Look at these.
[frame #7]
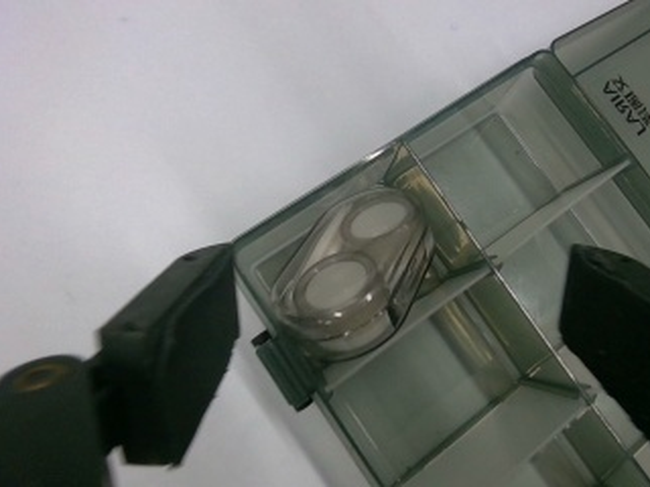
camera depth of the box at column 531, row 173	7.1 inches
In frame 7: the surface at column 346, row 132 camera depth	7.1 inches
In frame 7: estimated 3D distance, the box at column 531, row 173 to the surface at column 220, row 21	5.7 inches
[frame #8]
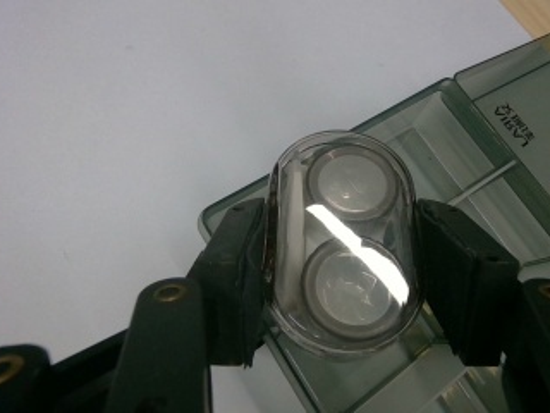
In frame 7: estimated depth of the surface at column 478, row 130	7.2 inches
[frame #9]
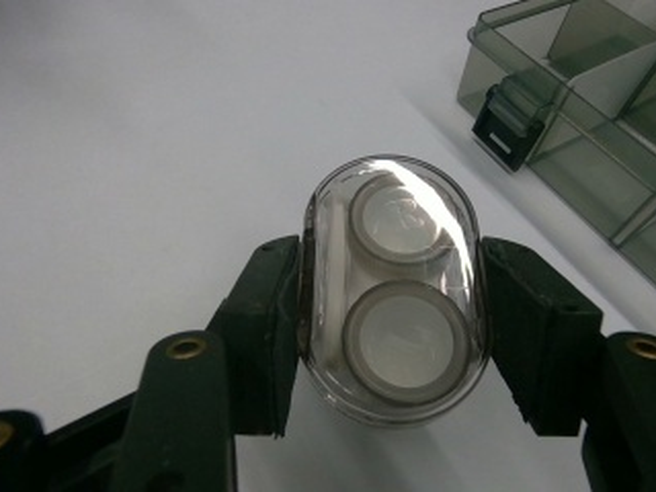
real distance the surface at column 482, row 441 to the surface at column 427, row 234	3.0 inches
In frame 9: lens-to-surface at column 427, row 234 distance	3.3 inches
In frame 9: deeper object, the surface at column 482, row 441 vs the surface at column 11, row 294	the surface at column 11, row 294
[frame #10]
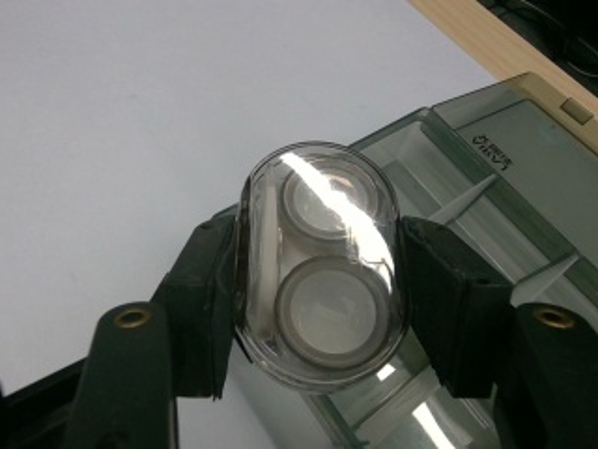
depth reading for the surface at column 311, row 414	6.6 inches
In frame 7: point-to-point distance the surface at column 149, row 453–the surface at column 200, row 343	0.7 inches
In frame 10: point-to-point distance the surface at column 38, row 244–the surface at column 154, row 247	2.0 inches
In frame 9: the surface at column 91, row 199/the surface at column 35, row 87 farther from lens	the surface at column 35, row 87
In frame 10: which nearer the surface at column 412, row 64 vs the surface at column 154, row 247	the surface at column 154, row 247
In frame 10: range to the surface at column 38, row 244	7.2 inches
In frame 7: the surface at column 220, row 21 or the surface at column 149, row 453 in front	the surface at column 149, row 453
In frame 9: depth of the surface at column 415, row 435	5.0 inches
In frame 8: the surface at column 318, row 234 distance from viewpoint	3.2 inches
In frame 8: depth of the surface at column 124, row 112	7.6 inches
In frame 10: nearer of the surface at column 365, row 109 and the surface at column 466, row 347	the surface at column 466, row 347
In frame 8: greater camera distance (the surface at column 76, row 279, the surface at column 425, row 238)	the surface at column 76, row 279
